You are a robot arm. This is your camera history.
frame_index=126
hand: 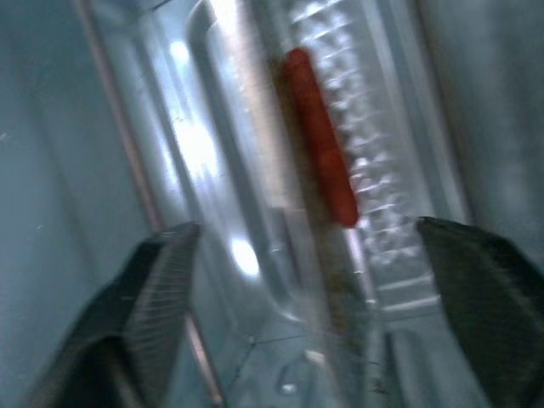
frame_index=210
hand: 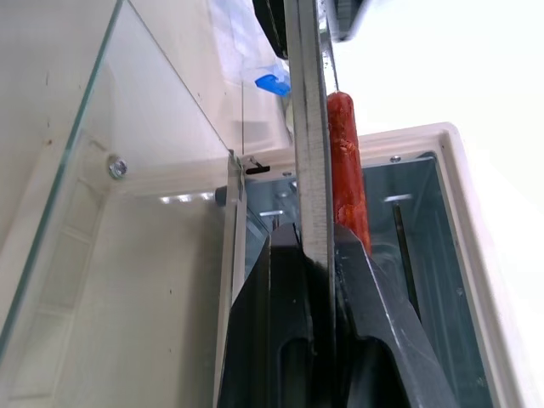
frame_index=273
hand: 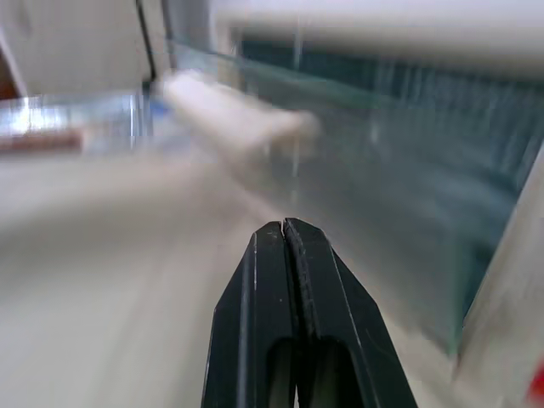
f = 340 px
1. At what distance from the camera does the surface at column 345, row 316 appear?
approximately 0.060 m
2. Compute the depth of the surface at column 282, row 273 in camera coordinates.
approximately 0.069 m
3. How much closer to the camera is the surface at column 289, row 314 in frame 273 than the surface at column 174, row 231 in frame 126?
0.027 m
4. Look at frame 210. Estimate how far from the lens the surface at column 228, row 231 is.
approximately 0.257 m
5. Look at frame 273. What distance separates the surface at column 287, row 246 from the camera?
approximately 0.079 m
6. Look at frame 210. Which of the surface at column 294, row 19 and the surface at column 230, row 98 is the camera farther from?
the surface at column 230, row 98
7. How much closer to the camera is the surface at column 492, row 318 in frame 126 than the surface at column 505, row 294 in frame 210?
0.125 m
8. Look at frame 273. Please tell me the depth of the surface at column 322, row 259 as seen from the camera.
approximately 0.070 m
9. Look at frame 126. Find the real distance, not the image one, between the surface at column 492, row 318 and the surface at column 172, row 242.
approximately 0.071 m
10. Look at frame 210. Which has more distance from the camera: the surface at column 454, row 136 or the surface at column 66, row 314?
the surface at column 454, row 136
